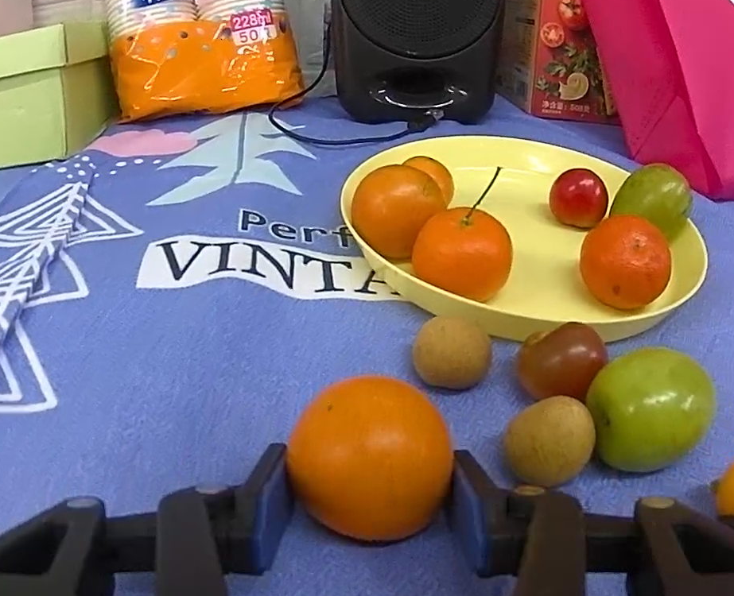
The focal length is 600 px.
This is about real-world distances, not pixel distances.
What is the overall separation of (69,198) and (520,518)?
310 millimetres

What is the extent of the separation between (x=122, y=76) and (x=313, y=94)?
6.82 inches

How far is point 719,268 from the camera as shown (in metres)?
0.279

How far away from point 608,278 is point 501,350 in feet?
0.199

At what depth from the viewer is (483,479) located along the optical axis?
12.4 cm

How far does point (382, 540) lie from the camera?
0.475ft

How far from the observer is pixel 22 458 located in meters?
0.157

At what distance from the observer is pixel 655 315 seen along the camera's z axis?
0.218 meters

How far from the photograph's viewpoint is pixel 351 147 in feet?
1.262

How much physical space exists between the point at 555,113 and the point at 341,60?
178 millimetres

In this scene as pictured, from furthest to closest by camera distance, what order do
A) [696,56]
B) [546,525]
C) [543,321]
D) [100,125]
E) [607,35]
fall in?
[100,125] → [607,35] → [696,56] → [543,321] → [546,525]

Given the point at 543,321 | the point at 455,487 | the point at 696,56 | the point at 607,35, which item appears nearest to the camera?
the point at 455,487

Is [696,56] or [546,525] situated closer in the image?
[546,525]

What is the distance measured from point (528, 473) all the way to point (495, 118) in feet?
1.156

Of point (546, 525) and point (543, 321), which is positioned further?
point (543, 321)

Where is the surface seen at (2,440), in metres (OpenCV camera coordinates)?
(-0.119, 0.045, 0.163)

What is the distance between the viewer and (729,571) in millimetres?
73

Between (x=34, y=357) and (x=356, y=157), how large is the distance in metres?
0.237

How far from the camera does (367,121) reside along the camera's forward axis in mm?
435

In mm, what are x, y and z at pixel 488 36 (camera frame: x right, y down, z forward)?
(90, -195, 405)

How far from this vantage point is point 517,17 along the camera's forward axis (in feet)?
1.499

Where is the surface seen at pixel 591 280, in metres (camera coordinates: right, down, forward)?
(0.096, -0.008, 0.243)

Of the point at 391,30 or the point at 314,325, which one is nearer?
the point at 314,325
